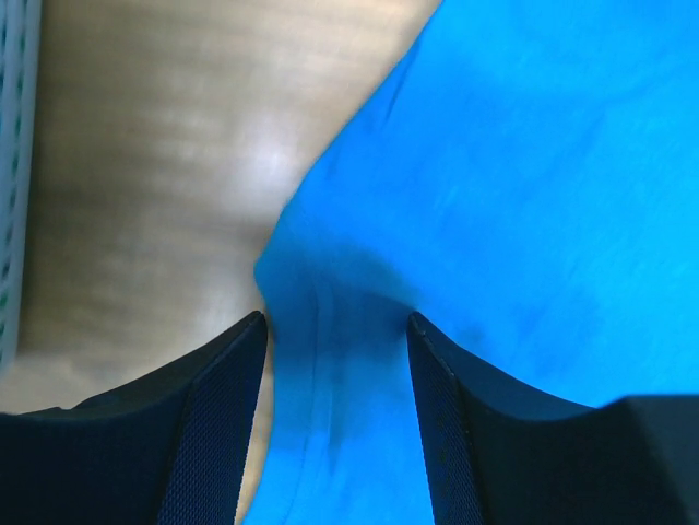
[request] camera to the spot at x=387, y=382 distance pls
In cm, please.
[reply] Approx. 16 centimeters
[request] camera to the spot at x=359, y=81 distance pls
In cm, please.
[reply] Approx. 14 centimeters
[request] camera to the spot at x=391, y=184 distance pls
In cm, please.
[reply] Approx. 14 centimeters
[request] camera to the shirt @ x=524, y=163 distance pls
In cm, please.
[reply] Approx. 14 centimeters
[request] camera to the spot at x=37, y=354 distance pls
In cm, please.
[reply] Approx. 16 centimeters
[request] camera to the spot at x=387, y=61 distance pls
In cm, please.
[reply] Approx. 13 centimeters
